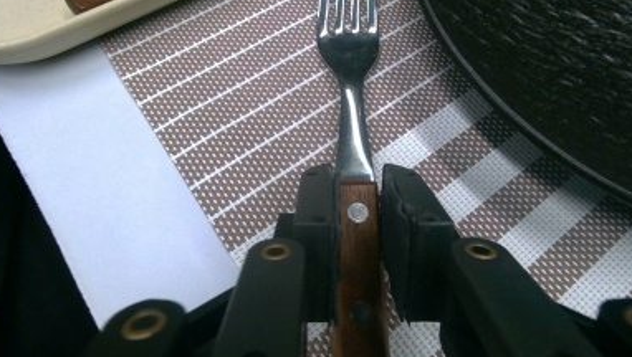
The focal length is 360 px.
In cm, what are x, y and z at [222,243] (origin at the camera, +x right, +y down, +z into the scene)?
(-2.9, 2.0, 11.1)

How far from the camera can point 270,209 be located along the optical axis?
0.115m

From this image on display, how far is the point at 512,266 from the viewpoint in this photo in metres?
0.062

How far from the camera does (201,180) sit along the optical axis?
0.388 feet

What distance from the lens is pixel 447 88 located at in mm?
133

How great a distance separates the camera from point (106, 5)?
124 mm

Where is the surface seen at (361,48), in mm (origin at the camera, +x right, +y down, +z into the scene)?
(16, -45, 123)

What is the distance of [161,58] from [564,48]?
0.149 m

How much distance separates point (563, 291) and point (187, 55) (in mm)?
150

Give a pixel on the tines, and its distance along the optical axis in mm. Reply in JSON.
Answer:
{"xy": [346, 5], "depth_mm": 137}

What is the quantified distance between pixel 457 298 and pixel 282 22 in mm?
121

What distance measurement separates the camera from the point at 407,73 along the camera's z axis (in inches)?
5.31

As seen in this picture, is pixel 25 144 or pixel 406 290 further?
pixel 25 144

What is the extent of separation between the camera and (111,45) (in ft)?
0.447

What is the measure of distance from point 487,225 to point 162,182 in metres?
0.106

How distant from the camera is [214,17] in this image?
143mm

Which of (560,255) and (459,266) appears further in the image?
(560,255)
